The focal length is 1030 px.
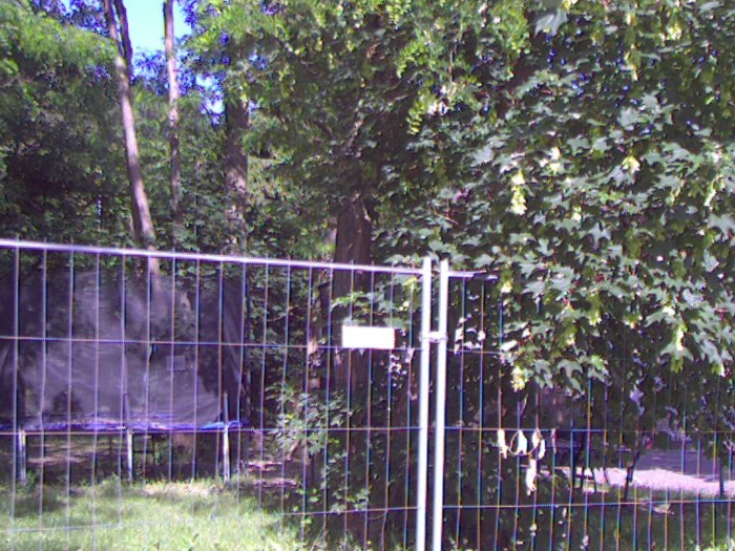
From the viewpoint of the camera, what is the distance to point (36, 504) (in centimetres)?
1030

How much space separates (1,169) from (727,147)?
83.8ft

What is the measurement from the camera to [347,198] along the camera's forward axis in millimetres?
8137

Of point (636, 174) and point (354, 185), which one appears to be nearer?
point (636, 174)

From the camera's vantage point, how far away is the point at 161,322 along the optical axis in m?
12.9

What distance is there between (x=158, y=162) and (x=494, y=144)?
13791 mm

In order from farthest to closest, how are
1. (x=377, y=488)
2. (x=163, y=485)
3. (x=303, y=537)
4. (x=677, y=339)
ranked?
(x=163, y=485) → (x=303, y=537) → (x=377, y=488) → (x=677, y=339)

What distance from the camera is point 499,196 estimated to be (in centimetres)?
488

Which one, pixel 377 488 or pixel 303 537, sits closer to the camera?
pixel 377 488

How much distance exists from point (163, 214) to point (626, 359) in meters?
11.4

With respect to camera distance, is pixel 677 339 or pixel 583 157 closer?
pixel 677 339

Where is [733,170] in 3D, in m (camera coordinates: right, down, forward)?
(1.61, -0.43, 4.76)

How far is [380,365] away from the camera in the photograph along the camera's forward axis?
8.46 m

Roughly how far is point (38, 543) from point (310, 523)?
2.22 metres

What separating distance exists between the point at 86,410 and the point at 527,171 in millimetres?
8806

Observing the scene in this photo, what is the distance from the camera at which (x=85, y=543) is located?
25.5ft

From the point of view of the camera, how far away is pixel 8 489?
11242 mm

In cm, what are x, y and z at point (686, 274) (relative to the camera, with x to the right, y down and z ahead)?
(142, 1, 477)

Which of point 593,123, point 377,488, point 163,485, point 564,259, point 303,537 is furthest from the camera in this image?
point 163,485

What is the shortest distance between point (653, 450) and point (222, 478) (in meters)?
17.0

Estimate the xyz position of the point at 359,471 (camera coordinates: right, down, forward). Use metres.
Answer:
(-0.06, 1.42, 7.71)

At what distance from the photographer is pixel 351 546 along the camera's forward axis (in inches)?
291

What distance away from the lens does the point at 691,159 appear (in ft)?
15.2
